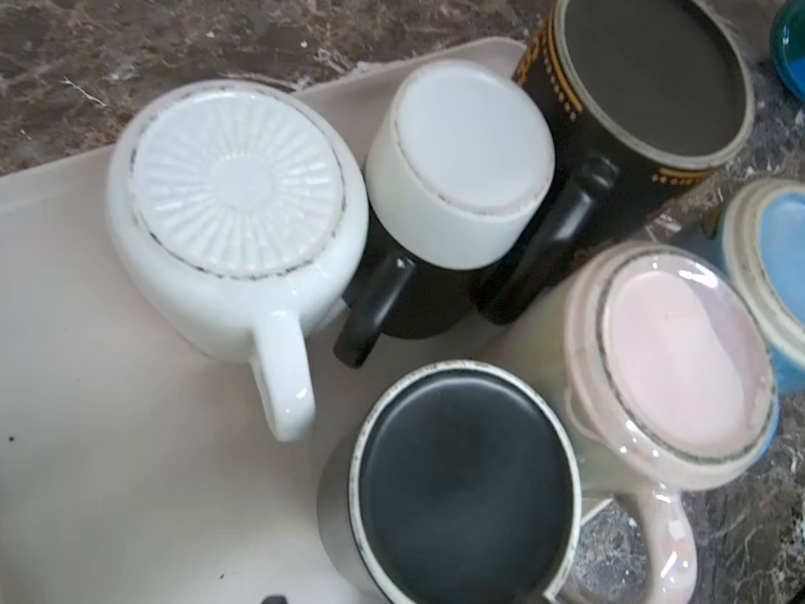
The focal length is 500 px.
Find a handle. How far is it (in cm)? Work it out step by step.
Location: (279, 347)
Opposite edges: (270, 314), (292, 440)
Apparent size = √((292 − 270)² + (440 − 314)²) = 128 px
Actual size ≈ 4.3 cm
Depth = focal length × actual size ÷ apparent size = 500 × 4.3 ÷ 128 = 16.8 cm
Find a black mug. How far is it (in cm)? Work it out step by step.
Location: (633, 74)
Opposite edges: (519, 64), (645, 223)
Apparent size = √((645 − 519)² + (223 − 64)²) = 203 px
Actual size ≈ 8.9 cm
Depth = focal length × actual size ÷ apparent size = 500 × 8.9 ÷ 203 = 21.9 cm
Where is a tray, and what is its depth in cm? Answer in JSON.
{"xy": [137, 507], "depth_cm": 21.6}
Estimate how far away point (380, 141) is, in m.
0.19
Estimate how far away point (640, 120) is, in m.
0.20
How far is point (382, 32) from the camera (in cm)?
33.2
